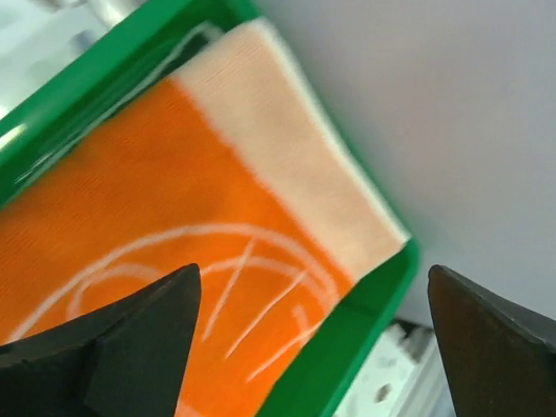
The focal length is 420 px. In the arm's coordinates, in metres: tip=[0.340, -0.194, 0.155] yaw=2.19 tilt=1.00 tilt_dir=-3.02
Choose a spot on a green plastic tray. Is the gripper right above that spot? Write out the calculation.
Green plastic tray: at (48, 124)
Spot straight below the gripper: (210, 253)
Gap right in the image ≈ -0.075 m
Gap up in the image ≈ 0.058 m
Image right, in the arm's axes = (cos(yaw), sin(yaw)) = (cos(2.19), sin(2.19)) = (-0.580, 0.814)
Image up, in the arm's axes = (-sin(yaw), cos(yaw)) = (-0.814, -0.580)
Move = gap right * image right + gap up * image up = -0.075 * (-0.580, 0.814) + 0.058 * (-0.814, -0.580) = (-0.004, -0.095) m
Goal = tip + move = (0.340, -0.194) + (-0.004, -0.095) = (0.336, -0.289) m
Length of the move = sqrt((-0.004)^2 + (-0.095)^2) = 0.095 m
Lined up (within 0.02 m)? 0.095 >= 0.02, so no
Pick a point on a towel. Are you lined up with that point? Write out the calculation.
Towel: at (223, 172)
Spot straight below the gripper: (210, 253)
Gap right in the image ≈ 0.006 m
Gap up in the image ≈ 0.044 m
Image right, in the arm's axes = (cos(yaw), sin(yaw)) = (cos(2.19), sin(2.19)) = (-0.580, 0.814)
Image up, in the arm's axes = (-sin(yaw), cos(yaw)) = (-0.814, -0.580)
Move = gap right * image right + gap up * image up = 0.006 * (-0.580, 0.814) + 0.044 * (-0.814, -0.580) = (-0.039, -0.021) m
Goal = tip + move = (0.340, -0.194) + (-0.039, -0.021) = (0.301, -0.215) m
Length of the move = sqrt((-0.039)^2 + (-0.021)^2) = 0.044 m
Lined up (within 0.02 m)? 0.044 >= 0.02, so no
